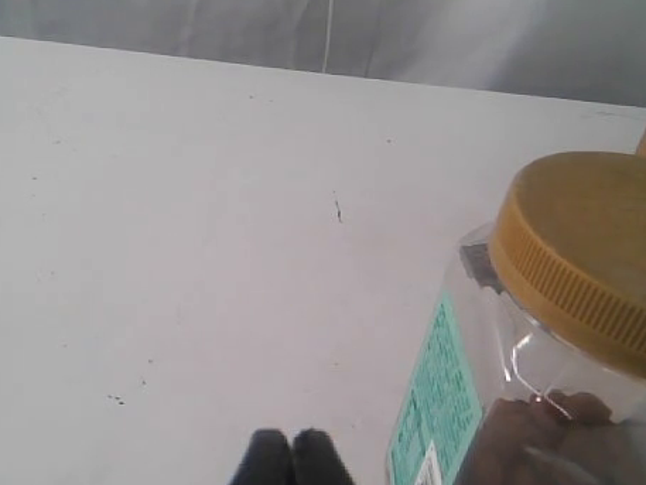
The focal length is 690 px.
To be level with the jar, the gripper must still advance 60mm.
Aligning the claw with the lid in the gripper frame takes 83mm right and 20mm up.
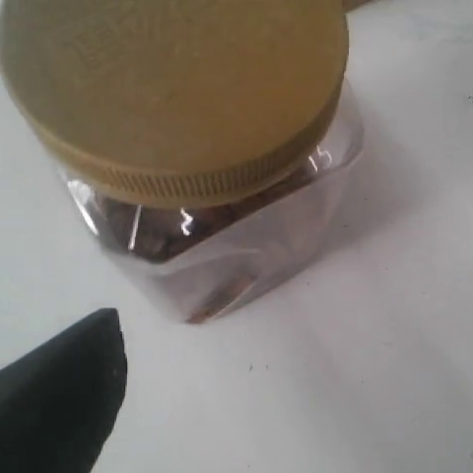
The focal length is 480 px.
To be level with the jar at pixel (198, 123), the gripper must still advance 21mm.
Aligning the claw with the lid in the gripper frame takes 35mm left and 55mm up.
